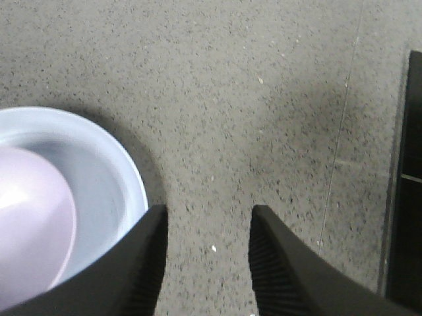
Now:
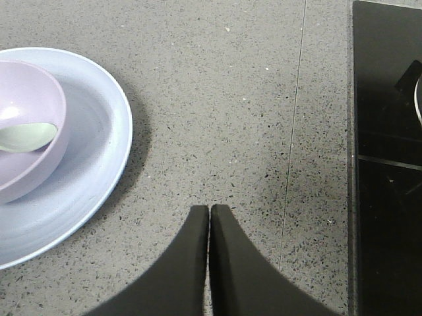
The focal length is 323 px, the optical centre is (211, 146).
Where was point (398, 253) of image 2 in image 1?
out of view
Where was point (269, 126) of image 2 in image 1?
[298, 218]
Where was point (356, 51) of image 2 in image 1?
[405, 123]
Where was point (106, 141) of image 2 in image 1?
[119, 231]
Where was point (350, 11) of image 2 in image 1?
[405, 63]
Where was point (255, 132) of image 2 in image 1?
hidden
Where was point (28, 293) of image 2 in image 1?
out of view
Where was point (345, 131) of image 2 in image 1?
[382, 232]
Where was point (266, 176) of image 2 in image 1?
hidden
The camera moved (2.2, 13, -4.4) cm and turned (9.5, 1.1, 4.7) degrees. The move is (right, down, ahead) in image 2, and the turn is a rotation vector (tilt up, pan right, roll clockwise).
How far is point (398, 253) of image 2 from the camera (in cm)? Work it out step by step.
Same point in image 1: out of view, so can't triangulate
Depth ~ 26.2 cm
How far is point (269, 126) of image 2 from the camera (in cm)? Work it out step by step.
Same point in image 1: (298, 218)
Lens distortion: small
Without the rotation = (298, 218) rotated by (-9.5, -1.1, -4.7) degrees = (304, 269)
Disparity in y = 269 - 126 = 143 px
Pixels from centre = 269 - 146 = 123 px
Depth = (focal length * move down - pixels from centre * move ahead) / disparity = (323 * 13 - 123 * (-4.4)) / 143 = (4199 - (-541.2)) / 143 = 4740.2 / 143 = 33.1 cm
